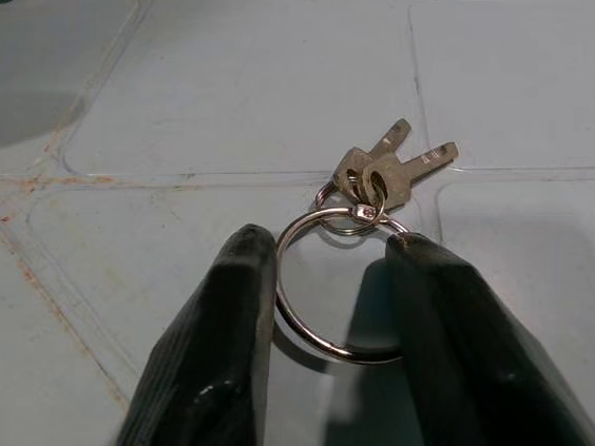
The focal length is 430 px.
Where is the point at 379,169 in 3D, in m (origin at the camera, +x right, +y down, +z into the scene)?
(0.022, -0.015, 0.117)

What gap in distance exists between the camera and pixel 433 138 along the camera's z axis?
13.5 cm

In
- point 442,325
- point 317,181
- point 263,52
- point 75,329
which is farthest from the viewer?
point 263,52

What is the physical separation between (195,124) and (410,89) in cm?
7.5

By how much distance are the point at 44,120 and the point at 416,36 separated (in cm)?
13.7

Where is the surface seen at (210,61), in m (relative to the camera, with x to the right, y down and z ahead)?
(-0.031, -0.057, 0.152)

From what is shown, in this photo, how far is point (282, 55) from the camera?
0.156m

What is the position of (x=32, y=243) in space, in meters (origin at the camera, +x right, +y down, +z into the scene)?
(-0.065, 0.005, 0.106)

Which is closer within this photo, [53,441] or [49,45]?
[53,441]

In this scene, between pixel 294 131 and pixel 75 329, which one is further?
pixel 294 131

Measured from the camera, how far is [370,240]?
0.365ft

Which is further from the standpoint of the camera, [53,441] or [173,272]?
[173,272]

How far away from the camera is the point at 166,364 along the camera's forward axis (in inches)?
2.86

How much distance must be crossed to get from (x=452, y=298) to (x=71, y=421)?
0.247 ft

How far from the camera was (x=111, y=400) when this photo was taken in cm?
8.7

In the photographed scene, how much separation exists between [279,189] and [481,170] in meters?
0.061

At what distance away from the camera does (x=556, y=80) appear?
159 mm

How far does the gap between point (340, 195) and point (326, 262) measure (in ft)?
0.072

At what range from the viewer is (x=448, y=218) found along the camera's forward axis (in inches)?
4.61

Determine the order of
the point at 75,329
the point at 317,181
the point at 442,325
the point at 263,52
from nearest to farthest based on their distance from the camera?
the point at 442,325 → the point at 75,329 → the point at 317,181 → the point at 263,52

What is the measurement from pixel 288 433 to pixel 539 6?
0.206 m

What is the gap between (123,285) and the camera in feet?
0.333

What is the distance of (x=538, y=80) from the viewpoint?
158 millimetres
